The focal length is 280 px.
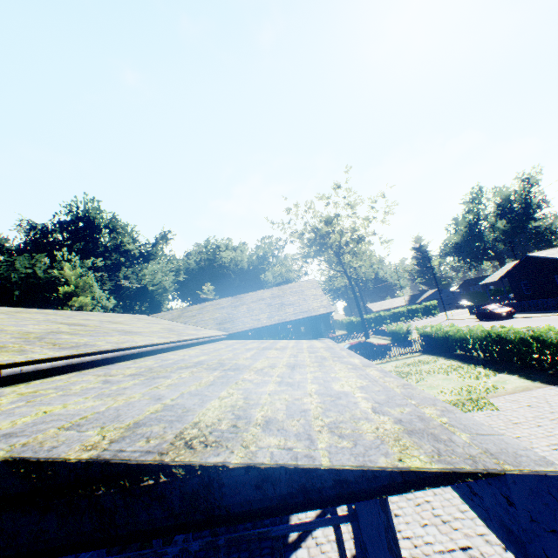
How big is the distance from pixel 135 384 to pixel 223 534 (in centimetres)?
589

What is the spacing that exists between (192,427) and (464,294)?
90818 mm

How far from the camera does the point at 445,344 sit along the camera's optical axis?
67.2 feet

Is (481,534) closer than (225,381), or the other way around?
(225,381)

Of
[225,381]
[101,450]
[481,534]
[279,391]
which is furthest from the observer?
[481,534]

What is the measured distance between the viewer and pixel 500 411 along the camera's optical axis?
944 cm

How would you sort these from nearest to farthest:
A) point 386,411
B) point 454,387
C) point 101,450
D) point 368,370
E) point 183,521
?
point 183,521 → point 101,450 → point 386,411 → point 368,370 → point 454,387

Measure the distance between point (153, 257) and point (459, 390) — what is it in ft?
157

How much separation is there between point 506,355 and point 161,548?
17580mm

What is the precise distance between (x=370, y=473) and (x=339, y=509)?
6902mm

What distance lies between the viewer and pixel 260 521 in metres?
6.52

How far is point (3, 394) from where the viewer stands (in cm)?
250

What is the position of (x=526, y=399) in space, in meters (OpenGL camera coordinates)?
(8.80, -4.30, -9.94)

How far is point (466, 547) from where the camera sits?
4.75m

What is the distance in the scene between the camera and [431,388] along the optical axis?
43.8 ft

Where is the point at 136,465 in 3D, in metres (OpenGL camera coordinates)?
(-0.64, -0.83, -1.25)

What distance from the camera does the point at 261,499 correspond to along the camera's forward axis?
3.88ft

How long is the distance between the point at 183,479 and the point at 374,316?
2515 inches

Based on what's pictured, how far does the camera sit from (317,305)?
12.0m

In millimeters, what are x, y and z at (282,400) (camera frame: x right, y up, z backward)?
(24, -956, -2193)

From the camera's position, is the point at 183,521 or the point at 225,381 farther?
the point at 225,381

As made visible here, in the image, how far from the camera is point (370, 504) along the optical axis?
1593mm

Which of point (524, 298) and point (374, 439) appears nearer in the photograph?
point (374, 439)
